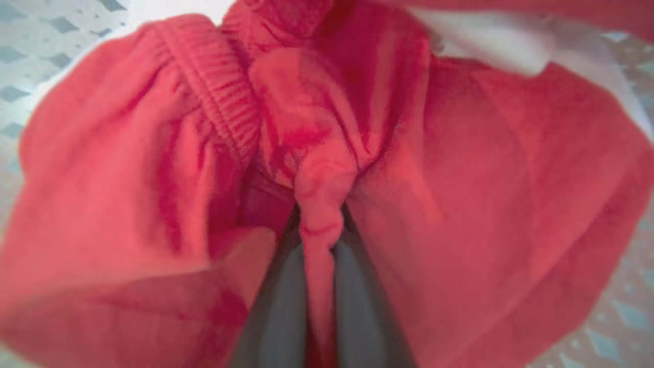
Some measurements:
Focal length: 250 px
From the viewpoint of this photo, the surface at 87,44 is 0.10 m away.
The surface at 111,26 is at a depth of 0.11 m.
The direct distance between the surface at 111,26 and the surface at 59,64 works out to 0.03 m.
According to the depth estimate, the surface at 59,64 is 0.10 m from the camera.
